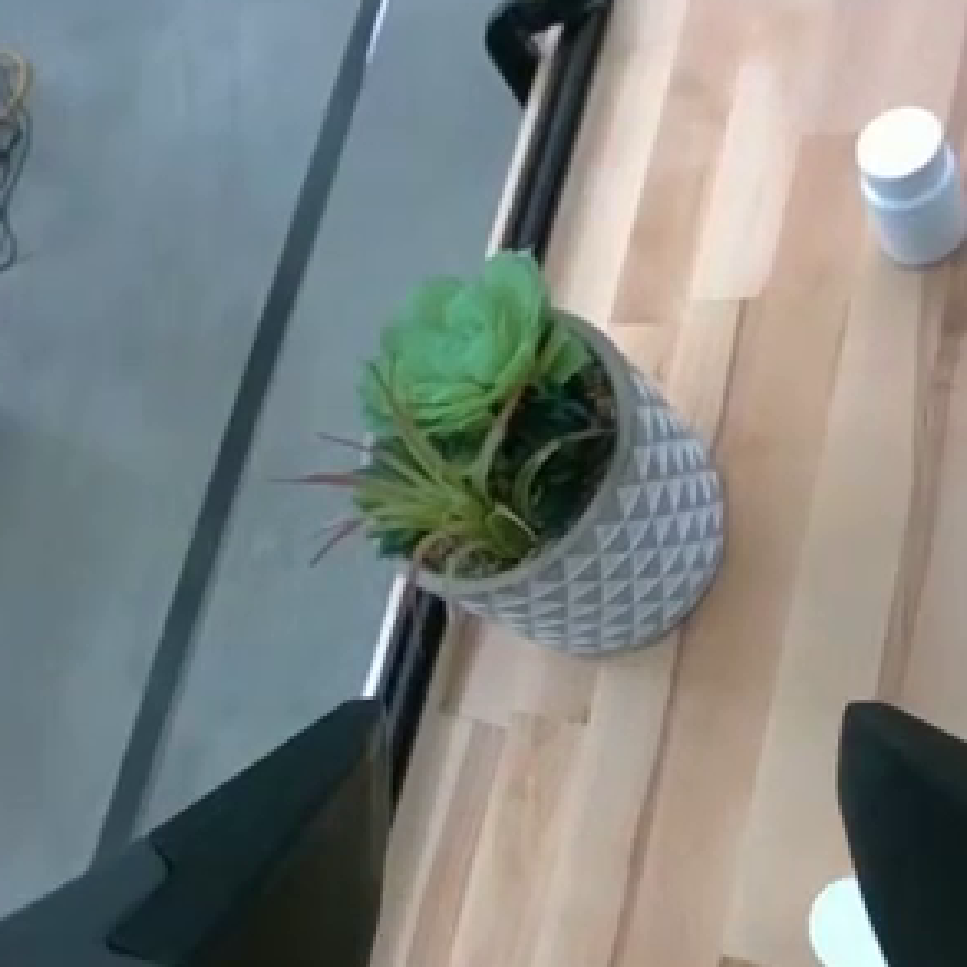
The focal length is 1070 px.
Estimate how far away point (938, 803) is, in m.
0.084
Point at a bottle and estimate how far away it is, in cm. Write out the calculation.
Position in the image: (902, 153)
Edge pixels: (894, 108), (927, 263)
Apparent size = √((927 − 894)² + (263 − 108)²) = 158 px
True size ≈ 7.4 cm
Distance from the camera = focal length × true size ÷ apparent size = 1070 × 7.4 ÷ 158 = 50.1 cm
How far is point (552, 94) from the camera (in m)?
0.656
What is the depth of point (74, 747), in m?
1.938
